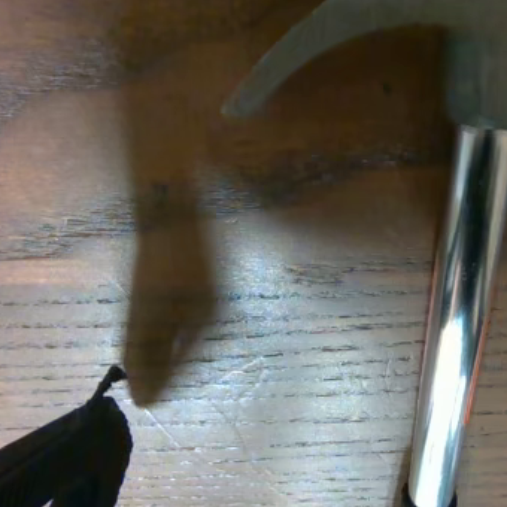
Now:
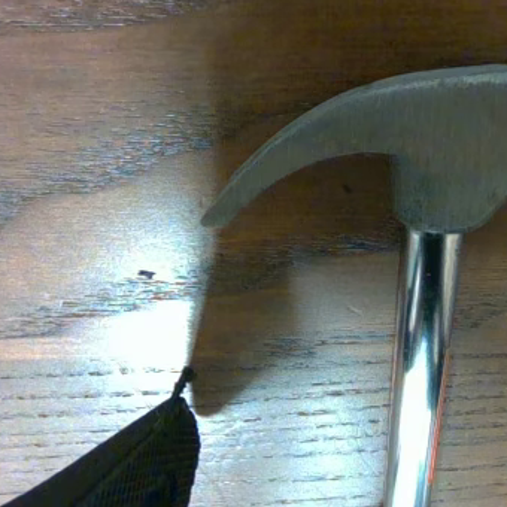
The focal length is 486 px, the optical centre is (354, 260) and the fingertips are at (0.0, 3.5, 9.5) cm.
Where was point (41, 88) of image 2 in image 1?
out of view
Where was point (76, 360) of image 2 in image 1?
[84, 285]
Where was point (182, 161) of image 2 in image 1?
[197, 54]
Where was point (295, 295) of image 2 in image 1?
[324, 215]
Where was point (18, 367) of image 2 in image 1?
[22, 293]
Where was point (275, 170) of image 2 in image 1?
[311, 46]
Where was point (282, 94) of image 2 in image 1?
out of view
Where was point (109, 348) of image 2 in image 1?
[119, 272]
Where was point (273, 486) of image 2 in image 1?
[293, 427]
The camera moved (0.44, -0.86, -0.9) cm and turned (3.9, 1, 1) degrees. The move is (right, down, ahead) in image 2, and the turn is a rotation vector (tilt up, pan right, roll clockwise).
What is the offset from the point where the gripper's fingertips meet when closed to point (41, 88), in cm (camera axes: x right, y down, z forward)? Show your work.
In image 1: out of view, so can't triangulate
Depth by eye ≈ 7.7 cm
Right of the camera = (x - centre x) · depth / focal length = (41 - 354) · 7.7 / 486 = -5.0 cm
Down from the camera = (y - centre y) · depth / focal length = (88 - 260) · 7.7 / 486 = -2.7 cm
Offset = (right, down, depth) - fingertips = (-5.0, -2.7, 7.7) - (0.0, 3.5, 9.5) = (-5.0, -6.2, -1.8) cm
Between the fingers? no
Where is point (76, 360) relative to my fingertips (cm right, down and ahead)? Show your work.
In image 1: (84, 285)
Lens distortion: small
Corrected for the turn = (84, 285) rotated by (-3.9, -1, -1) degrees = (72, 324)
Parallax in y = 324 - 360 = -36 px
Pixels from centre = 324 - 260 = 64 px
Depth = (focal length · move down - pixels from centre · move ahead) / parallax = (486 · (-0.86) - 64 · (-0.9)) / (-36) = (-417.96 - (-57.6)) / (-36) = -360.36 / (-36) = 10.0 cm
Right of the camera = (x - centre x) · depth / focal length = (76 - 354) · 10.0 / 486 = -5.7 cm
Down from the camera = (y - centre y) · depth / focal length = (360 - 260) · 10.0 / 486 = 2.1 cm
Offset = (right, down, depth) - fingertips = (-5.7, 2.1, 10.0) - (0.0, 3.5, 9.5) = (-5.7, -1.4, 0.5) cm
Between the fingers? no
